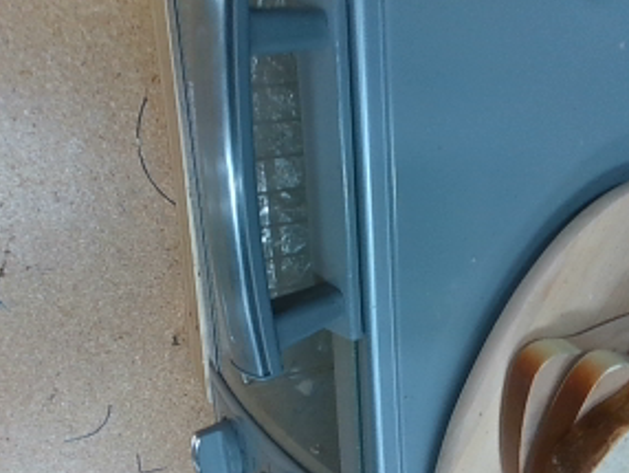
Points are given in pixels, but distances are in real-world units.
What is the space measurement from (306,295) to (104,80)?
25.2 cm

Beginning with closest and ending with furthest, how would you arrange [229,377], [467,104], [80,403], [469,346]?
1. [467,104]
2. [469,346]
3. [229,377]
4. [80,403]

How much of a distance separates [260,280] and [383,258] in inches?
1.96

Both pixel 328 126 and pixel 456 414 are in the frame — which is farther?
pixel 456 414

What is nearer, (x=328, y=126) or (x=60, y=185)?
(x=328, y=126)

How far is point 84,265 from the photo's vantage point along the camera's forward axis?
45.8 centimetres

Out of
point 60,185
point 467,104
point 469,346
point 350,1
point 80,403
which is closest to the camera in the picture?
point 350,1

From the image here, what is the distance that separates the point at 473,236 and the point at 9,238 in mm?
314

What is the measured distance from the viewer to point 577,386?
237 millimetres

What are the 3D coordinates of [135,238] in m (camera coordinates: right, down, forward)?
(-0.123, 0.001, 0.465)

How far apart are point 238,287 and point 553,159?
13.3 cm

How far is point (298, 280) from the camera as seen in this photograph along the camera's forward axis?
273 mm

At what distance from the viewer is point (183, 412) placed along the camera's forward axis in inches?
20.25

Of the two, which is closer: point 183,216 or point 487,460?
point 487,460

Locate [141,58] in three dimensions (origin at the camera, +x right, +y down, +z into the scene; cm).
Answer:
(-11.1, -11.4, 43.5)

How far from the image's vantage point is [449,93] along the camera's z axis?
0.24 meters

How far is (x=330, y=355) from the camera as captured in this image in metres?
0.28

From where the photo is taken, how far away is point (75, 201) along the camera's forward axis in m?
0.45

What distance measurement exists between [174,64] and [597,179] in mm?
229

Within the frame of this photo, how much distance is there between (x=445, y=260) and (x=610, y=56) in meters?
0.10

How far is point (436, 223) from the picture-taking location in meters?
0.25

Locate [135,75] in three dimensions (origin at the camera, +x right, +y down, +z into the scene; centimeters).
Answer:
(-11.5, -10.3, 43.6)

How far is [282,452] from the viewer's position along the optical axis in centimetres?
33.3
